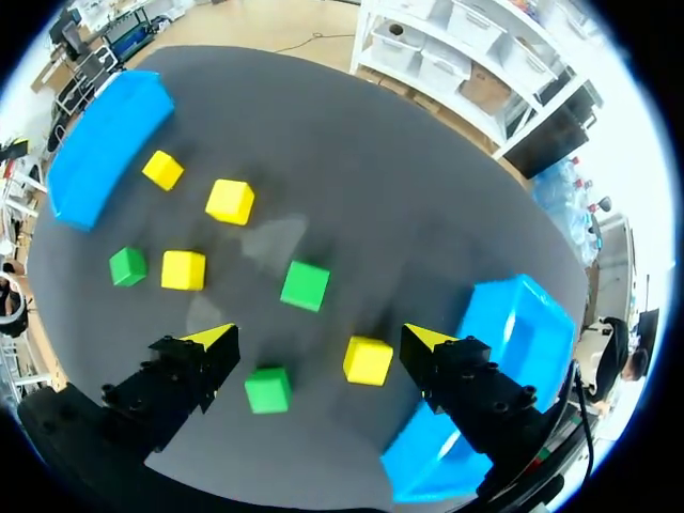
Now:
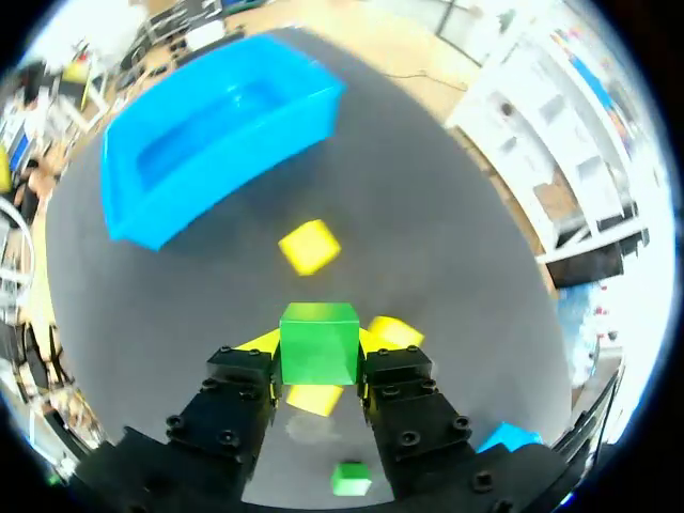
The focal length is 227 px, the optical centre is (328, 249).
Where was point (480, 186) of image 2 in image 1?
[307, 73]
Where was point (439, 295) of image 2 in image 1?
[275, 159]
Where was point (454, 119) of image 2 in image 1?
[356, 60]
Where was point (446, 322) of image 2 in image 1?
[291, 177]
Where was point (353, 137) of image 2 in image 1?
[193, 98]
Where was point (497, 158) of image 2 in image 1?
[412, 78]
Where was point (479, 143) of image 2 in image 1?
[387, 72]
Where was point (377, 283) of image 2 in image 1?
[217, 173]
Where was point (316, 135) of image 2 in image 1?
[166, 110]
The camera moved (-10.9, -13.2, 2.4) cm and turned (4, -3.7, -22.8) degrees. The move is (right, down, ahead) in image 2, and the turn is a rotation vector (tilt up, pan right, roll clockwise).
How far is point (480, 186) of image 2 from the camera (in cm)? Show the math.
Same point in image 1: (307, 73)
Lens distortion: too large to triangulate
Depth ≈ 22.5 cm
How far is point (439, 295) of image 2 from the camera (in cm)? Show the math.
Same point in image 1: (275, 159)
Lens distortion: too large to triangulate
Depth ≈ 19.6 cm
